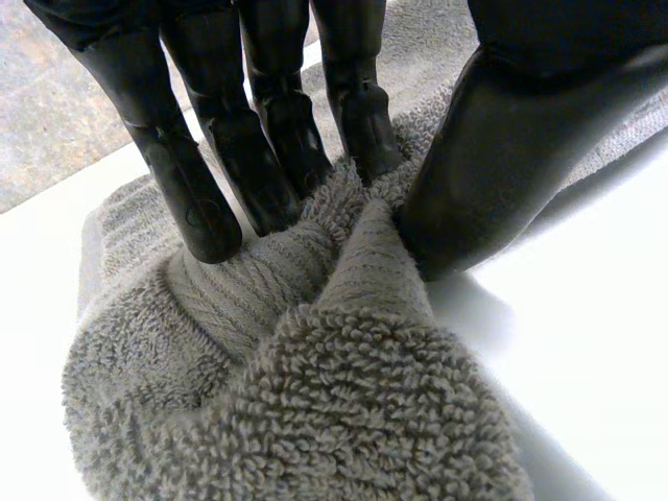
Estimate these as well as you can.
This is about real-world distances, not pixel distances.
spatial distance the spot at pixel (x=9, y=141) to the spot at pixel (x=76, y=156): 7.5 centimetres
spatial distance the spot at pixel (x=97, y=170) to the spot at pixel (x=13, y=128): 11.3 centimetres
spatial distance the spot at pixel (x=97, y=104) to the spot at pixel (x=86, y=97): 1.6 centimetres
camera depth of the spot at pixel (x=76, y=156): 57.6 centimetres
